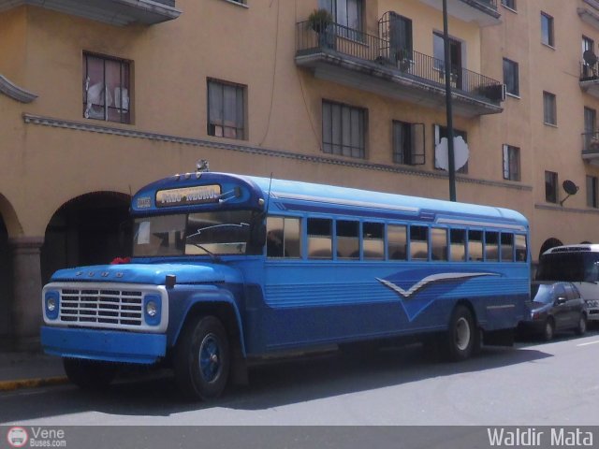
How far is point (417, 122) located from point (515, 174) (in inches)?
274

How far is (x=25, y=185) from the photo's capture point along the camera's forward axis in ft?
49.1

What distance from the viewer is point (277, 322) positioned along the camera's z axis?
11.2 meters

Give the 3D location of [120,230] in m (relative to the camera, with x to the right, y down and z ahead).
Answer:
(-2.60, 0.09, 12.39)

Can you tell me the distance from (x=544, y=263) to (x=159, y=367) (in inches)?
714

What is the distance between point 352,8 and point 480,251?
9.41m

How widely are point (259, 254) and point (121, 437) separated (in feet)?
11.0

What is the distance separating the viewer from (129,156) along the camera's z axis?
16.6m

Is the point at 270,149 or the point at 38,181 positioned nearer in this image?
the point at 38,181

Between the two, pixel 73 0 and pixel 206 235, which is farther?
pixel 73 0

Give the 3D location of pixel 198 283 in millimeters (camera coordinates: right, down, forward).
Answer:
(-1217, 719, 10320)

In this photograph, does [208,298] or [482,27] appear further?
[482,27]

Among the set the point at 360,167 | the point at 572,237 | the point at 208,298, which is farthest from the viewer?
the point at 572,237

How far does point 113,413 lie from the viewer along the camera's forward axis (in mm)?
9719

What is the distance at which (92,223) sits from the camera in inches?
747

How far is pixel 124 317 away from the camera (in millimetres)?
9992

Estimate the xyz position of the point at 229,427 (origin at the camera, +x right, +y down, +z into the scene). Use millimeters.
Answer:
(-729, 2127, 8914)

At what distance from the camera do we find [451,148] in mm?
21484

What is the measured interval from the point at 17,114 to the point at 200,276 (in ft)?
20.7

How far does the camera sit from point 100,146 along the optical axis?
16.1m

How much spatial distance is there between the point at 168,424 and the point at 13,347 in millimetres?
6852

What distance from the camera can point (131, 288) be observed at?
9938mm

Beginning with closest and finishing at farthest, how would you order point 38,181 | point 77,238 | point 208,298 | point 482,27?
point 208,298, point 38,181, point 77,238, point 482,27
